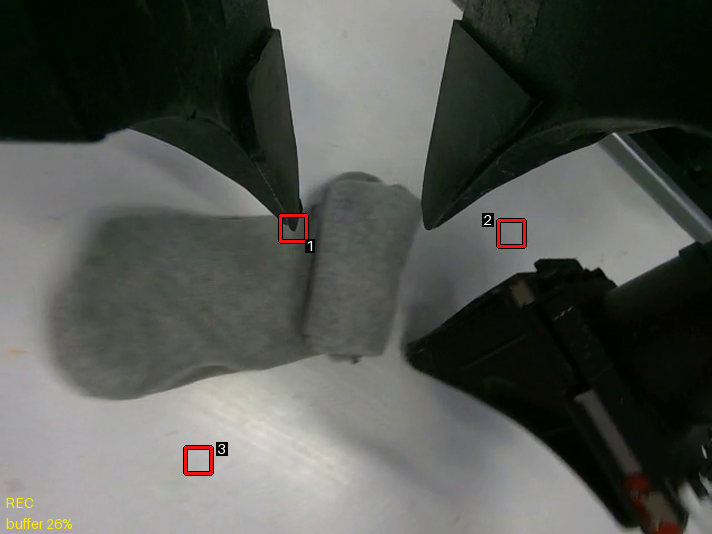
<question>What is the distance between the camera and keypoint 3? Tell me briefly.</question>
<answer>20.4 centimetres, roughly.</answer>
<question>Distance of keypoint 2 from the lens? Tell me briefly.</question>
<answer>Somewhere near 28.1 centimetres.</answer>
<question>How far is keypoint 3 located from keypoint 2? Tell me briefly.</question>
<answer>22.2 centimetres or so.</answer>
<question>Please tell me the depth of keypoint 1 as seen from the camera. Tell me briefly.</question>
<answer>I'd say 16.7 centimetres.</answer>
